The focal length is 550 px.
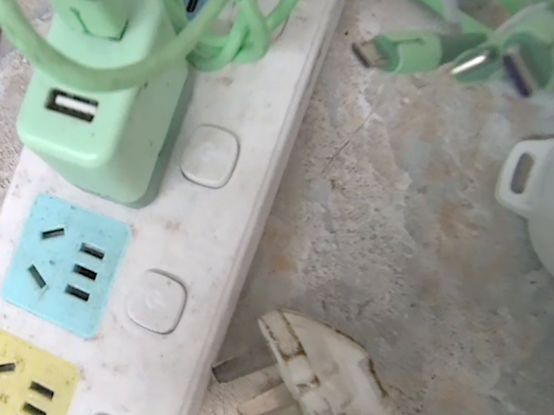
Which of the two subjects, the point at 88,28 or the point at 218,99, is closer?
the point at 88,28

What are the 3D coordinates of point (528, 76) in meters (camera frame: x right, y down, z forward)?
(0.038, -0.019, 0.106)

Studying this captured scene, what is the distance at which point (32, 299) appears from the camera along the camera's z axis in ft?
0.50

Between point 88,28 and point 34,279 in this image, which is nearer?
point 88,28

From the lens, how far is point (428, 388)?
17.9 centimetres

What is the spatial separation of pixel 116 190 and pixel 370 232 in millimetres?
86

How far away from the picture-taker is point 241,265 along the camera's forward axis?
15.9 cm

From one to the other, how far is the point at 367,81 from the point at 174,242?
0.08m

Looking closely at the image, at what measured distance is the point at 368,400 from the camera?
0.16 meters

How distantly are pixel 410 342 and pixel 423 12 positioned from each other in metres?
0.10

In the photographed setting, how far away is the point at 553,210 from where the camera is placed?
17.0cm

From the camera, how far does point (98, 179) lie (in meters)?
0.13

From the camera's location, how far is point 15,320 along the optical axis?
15.2 centimetres

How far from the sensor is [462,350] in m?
0.18

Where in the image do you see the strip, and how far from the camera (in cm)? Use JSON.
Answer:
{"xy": [248, 200], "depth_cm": 15.9}

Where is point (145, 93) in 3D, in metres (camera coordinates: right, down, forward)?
(-0.031, -0.024, 0.124)

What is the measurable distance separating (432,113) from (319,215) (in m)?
0.04
